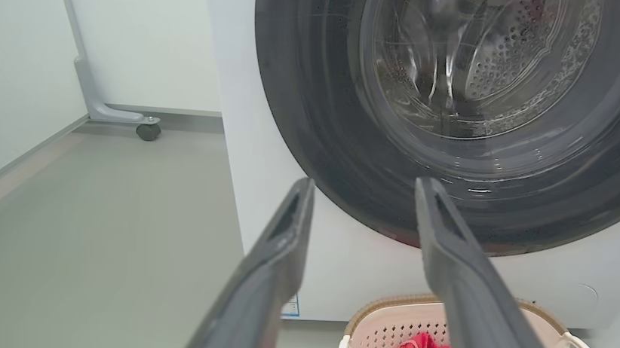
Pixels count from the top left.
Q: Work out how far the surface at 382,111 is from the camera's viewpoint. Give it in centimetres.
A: 42.0
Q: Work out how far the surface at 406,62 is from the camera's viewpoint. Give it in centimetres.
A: 40.9
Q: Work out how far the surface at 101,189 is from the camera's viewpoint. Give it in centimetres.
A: 100.8
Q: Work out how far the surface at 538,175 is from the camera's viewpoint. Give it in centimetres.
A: 41.1
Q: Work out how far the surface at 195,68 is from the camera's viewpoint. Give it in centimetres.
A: 117.6
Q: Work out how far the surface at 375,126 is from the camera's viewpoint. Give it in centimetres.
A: 42.2
